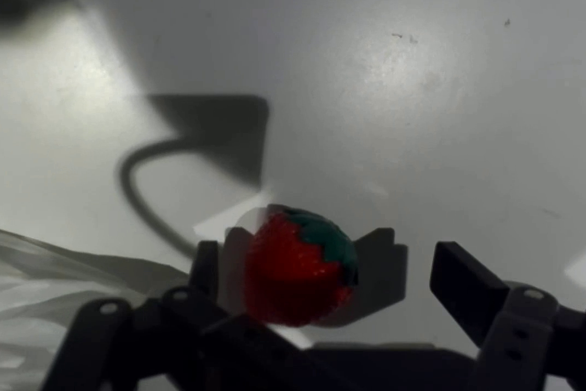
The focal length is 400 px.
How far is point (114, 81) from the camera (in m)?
0.166
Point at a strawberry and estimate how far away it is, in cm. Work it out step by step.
Location: (298, 269)
Edge pixels: (299, 326), (303, 210)
Apparent size = √((303 - 299)² + (326 - 210)²) = 116 px
Physical size ≈ 4.6 cm
Depth = focal length · physical size / apparent size = 400 · 4.6 / 116 = 15.9 cm
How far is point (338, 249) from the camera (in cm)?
15.0
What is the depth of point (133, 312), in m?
0.113
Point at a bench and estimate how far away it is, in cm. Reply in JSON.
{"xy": [478, 137], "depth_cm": 17.8}
